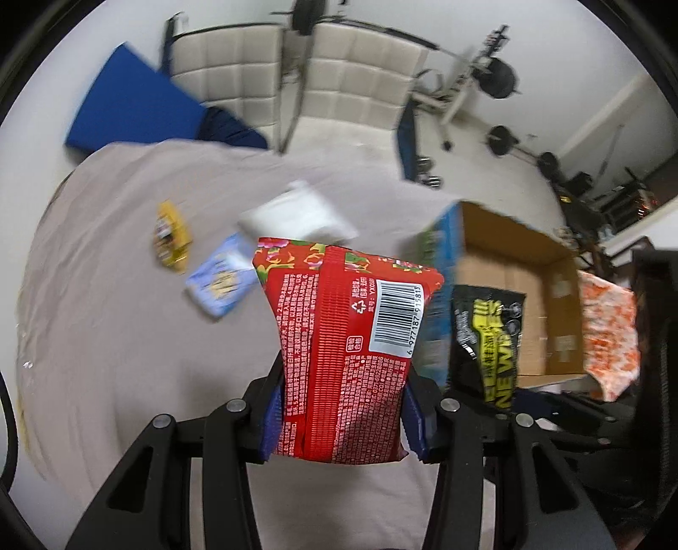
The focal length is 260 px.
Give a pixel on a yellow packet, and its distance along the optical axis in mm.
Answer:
(170, 241), 289 mm

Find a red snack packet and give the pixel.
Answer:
[343, 339]

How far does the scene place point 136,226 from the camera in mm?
317

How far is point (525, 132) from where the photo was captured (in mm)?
1742

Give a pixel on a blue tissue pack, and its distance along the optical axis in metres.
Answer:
(220, 284), 0.305 metres

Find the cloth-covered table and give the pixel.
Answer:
[106, 317]

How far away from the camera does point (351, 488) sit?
0.285 meters

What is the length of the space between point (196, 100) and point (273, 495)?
100.3cm

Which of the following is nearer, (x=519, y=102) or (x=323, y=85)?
(x=323, y=85)

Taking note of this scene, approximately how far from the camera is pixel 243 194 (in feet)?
1.226

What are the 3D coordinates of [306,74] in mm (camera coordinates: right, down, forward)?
(-121, -748, 685)

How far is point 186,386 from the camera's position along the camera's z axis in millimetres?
281

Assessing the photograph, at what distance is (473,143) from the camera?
1.770m

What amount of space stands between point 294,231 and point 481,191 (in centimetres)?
175.7

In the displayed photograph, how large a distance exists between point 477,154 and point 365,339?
2.261 m

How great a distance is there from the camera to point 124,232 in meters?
0.308

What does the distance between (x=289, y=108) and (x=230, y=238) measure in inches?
33.41

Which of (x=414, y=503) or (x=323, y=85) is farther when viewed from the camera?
(x=323, y=85)

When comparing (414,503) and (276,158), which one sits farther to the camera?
(276,158)

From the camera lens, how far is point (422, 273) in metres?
0.097

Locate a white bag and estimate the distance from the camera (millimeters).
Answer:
(297, 216), 330 millimeters

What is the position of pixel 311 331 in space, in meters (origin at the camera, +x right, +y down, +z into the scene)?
(-0.010, 0.015, 0.086)

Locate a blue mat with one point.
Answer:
[136,110]
